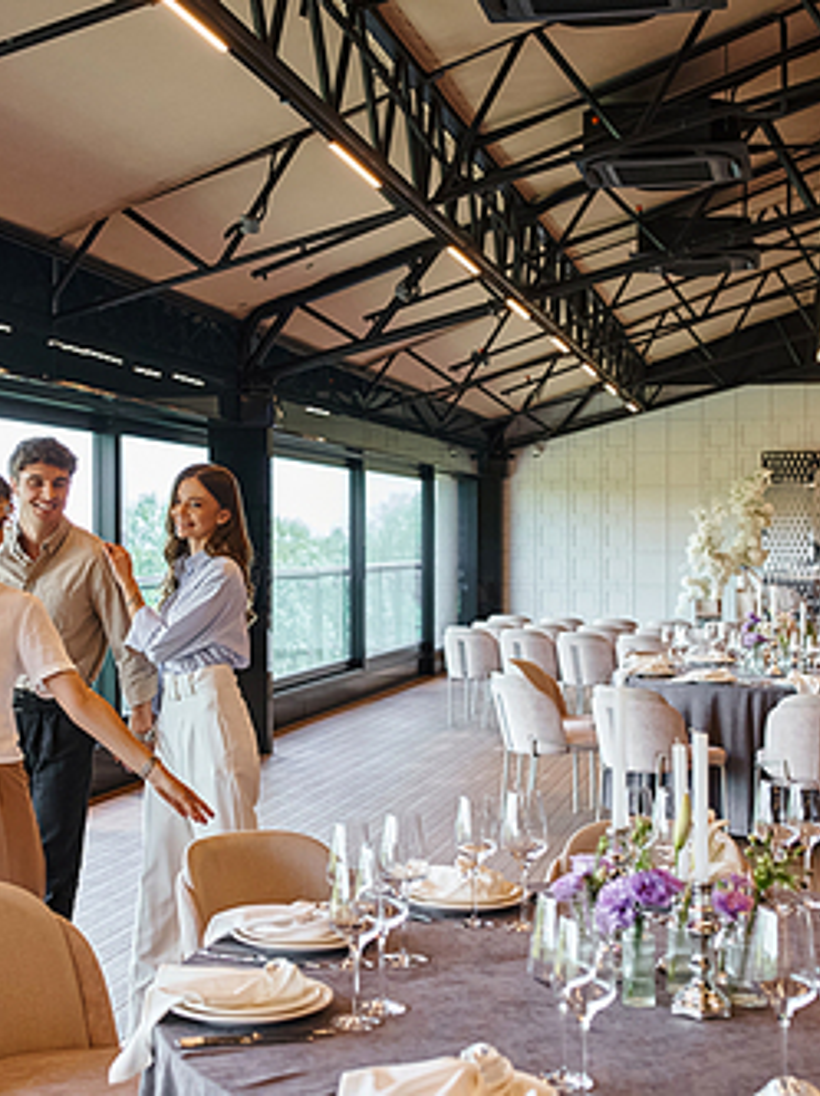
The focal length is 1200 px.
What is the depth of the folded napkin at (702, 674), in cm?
729.7
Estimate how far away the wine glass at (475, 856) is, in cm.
252.7
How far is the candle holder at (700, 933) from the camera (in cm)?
214.6
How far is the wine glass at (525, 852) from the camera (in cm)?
245.7
